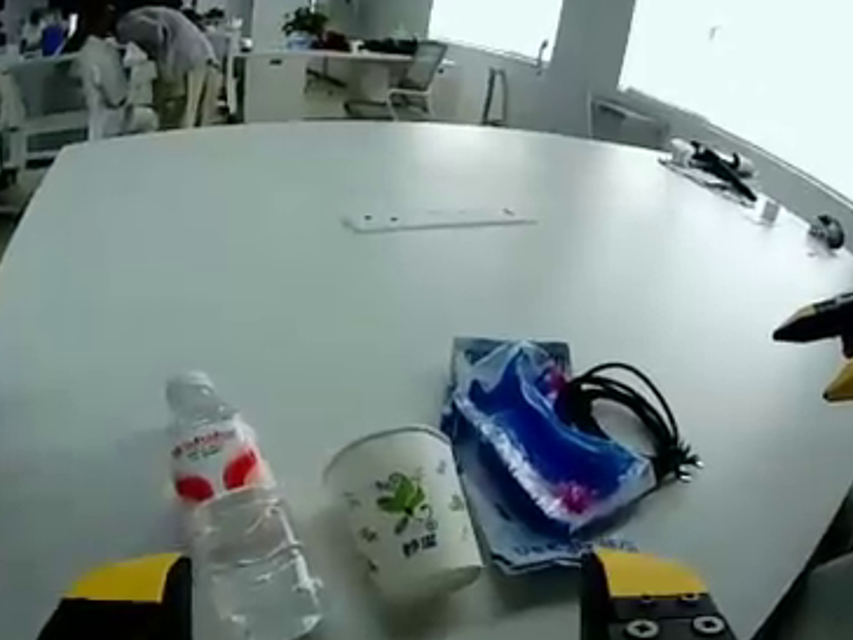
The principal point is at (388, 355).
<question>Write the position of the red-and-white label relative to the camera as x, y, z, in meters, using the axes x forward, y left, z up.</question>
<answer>0.231, 0.083, -0.057</answer>
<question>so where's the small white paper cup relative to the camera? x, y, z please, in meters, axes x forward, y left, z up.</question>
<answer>0.233, -0.005, -0.069</answer>
